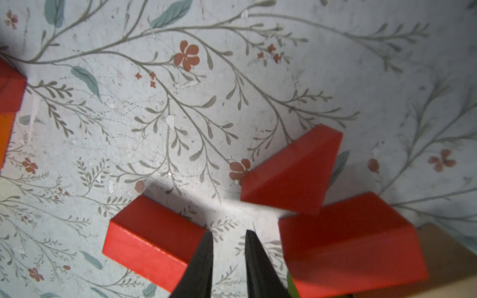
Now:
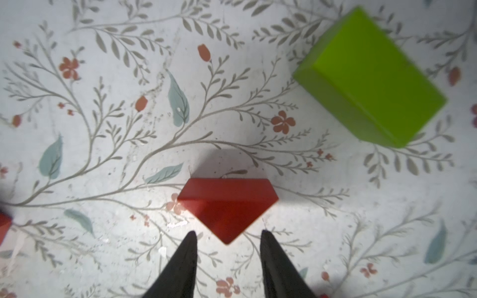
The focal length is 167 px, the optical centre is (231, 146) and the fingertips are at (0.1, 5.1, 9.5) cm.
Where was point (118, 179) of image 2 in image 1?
[122, 24]
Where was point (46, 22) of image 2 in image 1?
out of view
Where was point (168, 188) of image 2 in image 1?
[176, 34]
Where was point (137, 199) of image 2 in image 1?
[142, 51]
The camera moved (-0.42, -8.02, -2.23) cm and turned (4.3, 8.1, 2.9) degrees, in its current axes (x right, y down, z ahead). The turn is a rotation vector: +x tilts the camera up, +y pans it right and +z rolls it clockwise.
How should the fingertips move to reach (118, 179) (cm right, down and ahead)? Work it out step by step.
In image 1: (122, 24)
Lens distortion: small
Corrected for the turn = (122, 24) rotated by (-4.3, -8.1, -2.9) degrees = (85, 37)
Parallax in y = 37 - 179 = -142 px
Pixels from centre = 37 - 146 = -109 px
Depth = (focal length · move down - pixels from centre · move ahead) / parallax = (167 · (-8.02) - (-109) · (-2.23)) / (-142) = (-1339.34 - 243.07) / (-142) = -1582.41 / (-142) = 11.1 cm
Right of the camera = (x - centre x) · depth / focal length = (118 - 231) · 11.1 / 167 = -7.5 cm
Down from the camera = (y - centre y) · depth / focal length = (179 - 146) · 11.1 / 167 = 2.2 cm
Offset = (right, down, depth) - fingertips = (-7.5, 2.2, 11.1) - (0.1, 5.1, 9.5) = (-7.6, -2.9, 1.6) cm
Between the fingers? no
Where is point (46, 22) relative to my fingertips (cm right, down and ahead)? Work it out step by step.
In image 1: out of view, so can't triangulate
Depth by eye ≈ 10.1 cm
Right of the camera ≈ -11.2 cm
Down from the camera ≈ -7.0 cm
Offset = (right, down, depth) - fingertips = (-11.2, -7.0, 10.1) - (0.1, 5.1, 9.5) = (-11.3, -12.1, 0.6) cm
Between the fingers? no
